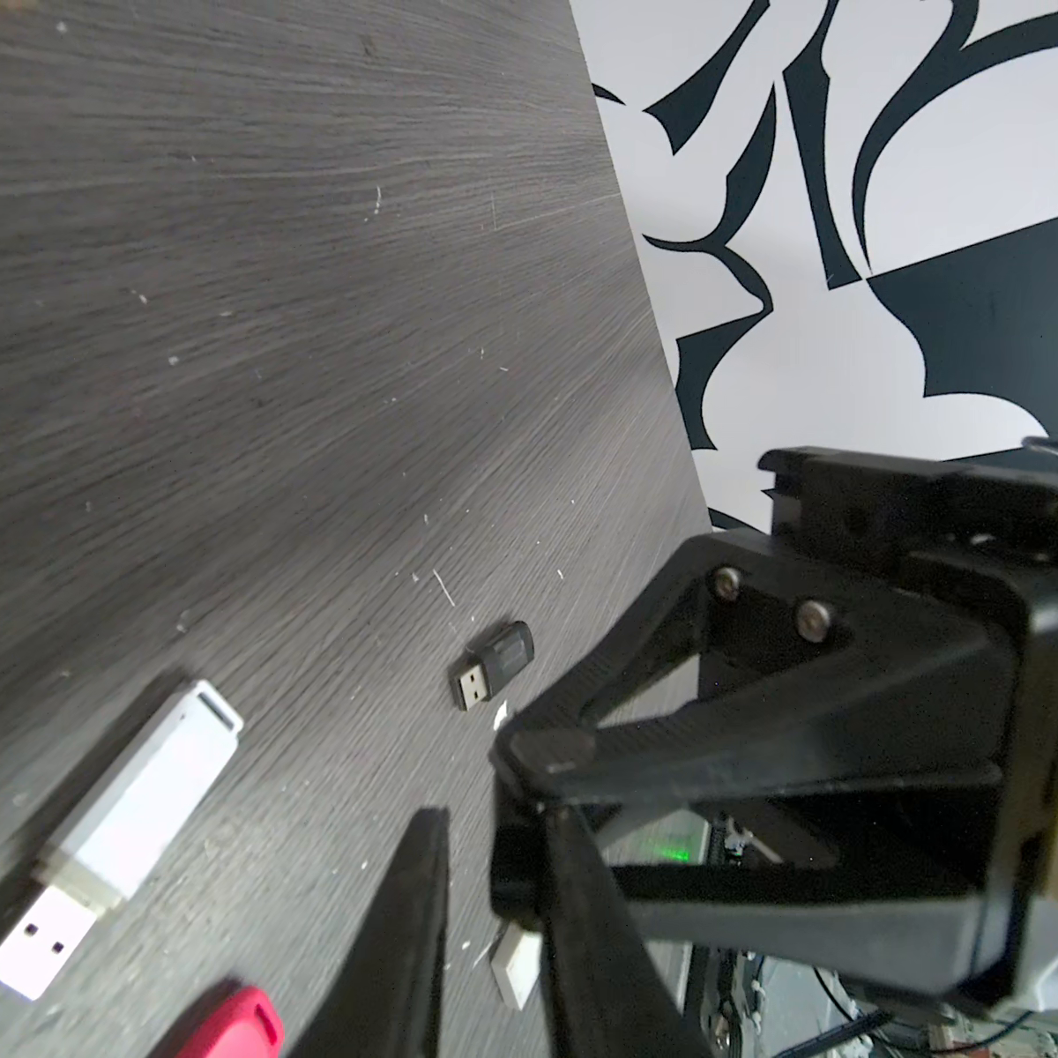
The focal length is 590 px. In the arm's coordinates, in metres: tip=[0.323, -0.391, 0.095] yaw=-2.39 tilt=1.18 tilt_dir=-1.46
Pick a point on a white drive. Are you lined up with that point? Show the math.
White drive: at (136, 824)
Spot straight below the gripper: (485, 843)
Gap right in the picture: about -0.021 m
Gap up in the picture: about 0.001 m
Picture right, in the arm's axes = (cos(yaw), sin(yaw)) = (cos(-2.39), sin(-2.39)) = (-0.731, -0.683)
Picture up, in the arm's axes = (-sin(yaw), cos(yaw)) = (0.683, -0.731)
Move = gap right * picture right + gap up * picture up = -0.021 * (-0.731, -0.683) + 0.001 * (0.683, -0.731) = (0.016, 0.014) m
Target = tip + move = (0.323, -0.391) + (0.016, 0.014) = (0.339, -0.377) m
Length of the move = sqrt(0.016^2 + 0.014^2) = 0.021 m
Lined up (within 0.02 m)? 0.021 >= 0.02, so no
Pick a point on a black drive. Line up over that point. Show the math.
Black drive: at (492, 665)
Spot straight below the gripper: (485, 843)
Gap right in the picture: about 0.107 m
Gap up in the picture: about 0.043 m
Picture right, in the arm's axes = (cos(yaw), sin(yaw)) = (cos(-2.39), sin(-2.39)) = (-0.731, -0.683)
Picture up, in the arm's axes = (-sin(yaw), cos(yaw)) = (0.683, -0.731)
Move = gap right * picture right + gap up * picture up = 0.107 * (-0.731, -0.683) + 0.043 * (0.683, -0.731) = (-0.049, -0.105) m
Target = tip + move = (0.323, -0.391) + (-0.049, -0.105) = (0.274, -0.496) m
Length of the move = sqrt((-0.049)^2 + (-0.105)^2) = 0.116 m
Lined up before the move (within 0.02 m)? 0.116 >= 0.02, so no
